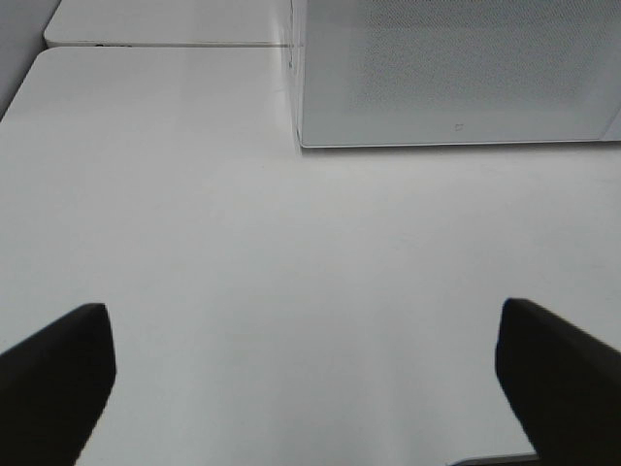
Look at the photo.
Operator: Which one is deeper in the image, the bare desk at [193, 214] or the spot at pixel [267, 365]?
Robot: The bare desk at [193, 214]
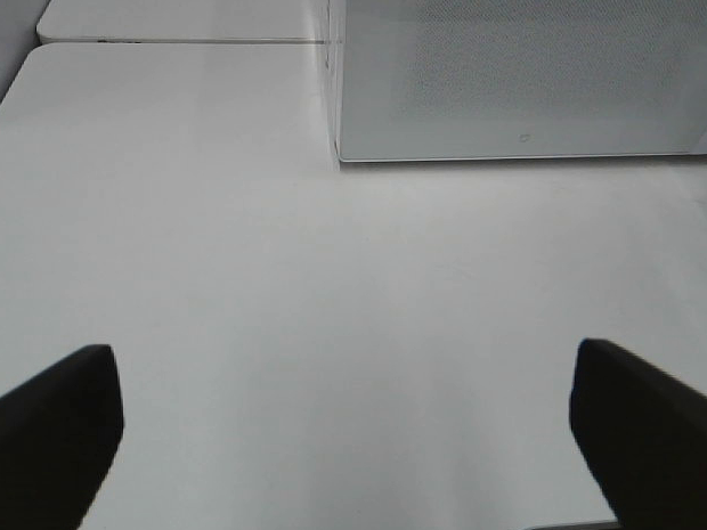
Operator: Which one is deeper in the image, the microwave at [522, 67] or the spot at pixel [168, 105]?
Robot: The spot at pixel [168, 105]
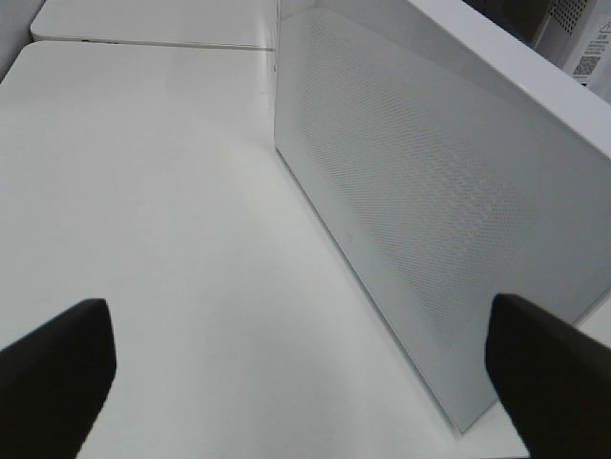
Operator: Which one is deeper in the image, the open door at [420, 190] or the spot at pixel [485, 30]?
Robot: The open door at [420, 190]
